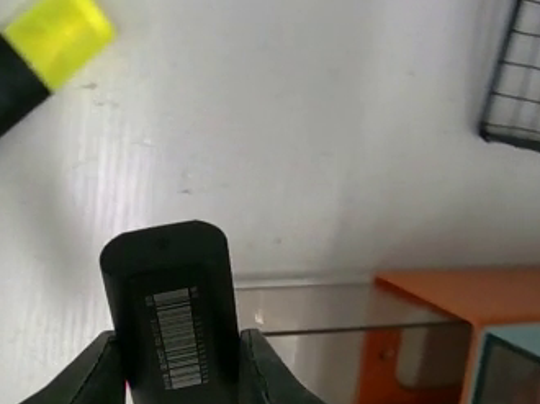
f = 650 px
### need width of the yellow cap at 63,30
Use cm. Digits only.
3.1

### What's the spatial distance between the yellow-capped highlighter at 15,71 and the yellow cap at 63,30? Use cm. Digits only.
2.2

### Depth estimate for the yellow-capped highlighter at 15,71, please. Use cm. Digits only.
22.3

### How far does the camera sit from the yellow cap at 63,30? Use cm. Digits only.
22.5

